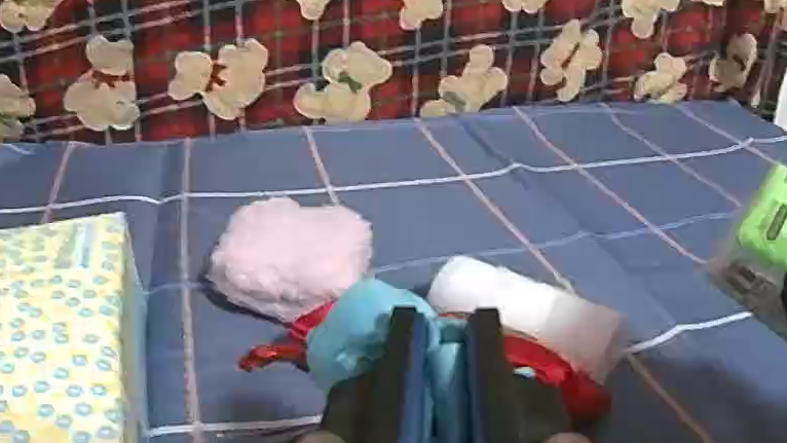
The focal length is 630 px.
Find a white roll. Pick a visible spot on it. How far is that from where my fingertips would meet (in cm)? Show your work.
Where the fingertips would meet: pixel (444, 333), depth ~ 13.1 cm
White roll: pixel (563, 322), depth ~ 23.3 cm
Ahead = object depth - fingertip depth = 23.3 - 13.1 = 10.2 cm
Right of the fingertips ~ 4.6 cm
Down from the fingertips ~ 2.4 cm
Distance = sqrt(ahead**2 + right**2 + down**2) = sqrt(10.2**2 + 4.6**2 + 2.4**2) = 11.4 cm
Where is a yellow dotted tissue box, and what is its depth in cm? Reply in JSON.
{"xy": [3, 401], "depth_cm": 13.2}
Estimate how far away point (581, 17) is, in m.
0.530
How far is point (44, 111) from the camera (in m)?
0.394
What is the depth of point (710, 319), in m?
0.287
